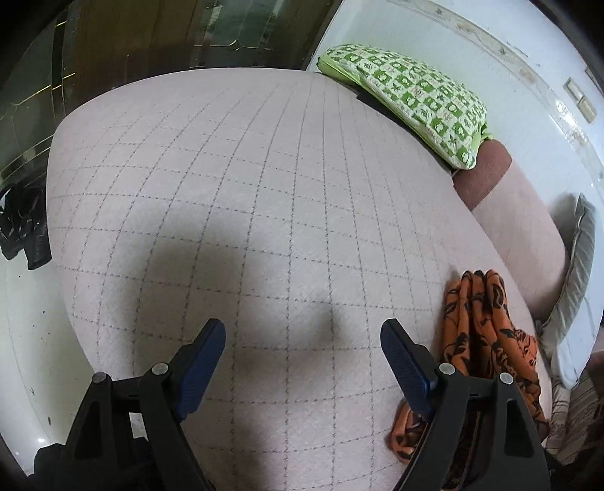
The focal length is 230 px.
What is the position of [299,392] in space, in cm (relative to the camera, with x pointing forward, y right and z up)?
(13.7, -0.1, -8.9)

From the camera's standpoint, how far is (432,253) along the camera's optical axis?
0.278 m

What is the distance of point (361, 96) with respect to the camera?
50.2cm

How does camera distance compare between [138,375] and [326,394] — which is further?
[326,394]

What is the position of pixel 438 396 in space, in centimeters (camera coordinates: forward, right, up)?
(5.8, 4.6, -4.6)

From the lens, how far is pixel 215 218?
0.173 meters

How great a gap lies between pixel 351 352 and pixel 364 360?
1.4 centimetres

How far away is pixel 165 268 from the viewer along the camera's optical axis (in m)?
0.139

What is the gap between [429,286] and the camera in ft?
0.790

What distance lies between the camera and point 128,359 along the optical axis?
0.102 meters

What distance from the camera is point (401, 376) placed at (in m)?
0.082

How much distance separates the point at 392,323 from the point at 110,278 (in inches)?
6.86

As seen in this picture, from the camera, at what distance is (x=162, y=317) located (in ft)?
0.408

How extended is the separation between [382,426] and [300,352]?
0.099 metres

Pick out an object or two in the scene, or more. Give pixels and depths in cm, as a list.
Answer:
- green checked pillow [412,98]: 43.7 cm
- quilted pink bed [264,212]: 19.6 cm

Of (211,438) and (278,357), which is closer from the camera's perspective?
(211,438)

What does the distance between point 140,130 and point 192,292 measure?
0.675 feet
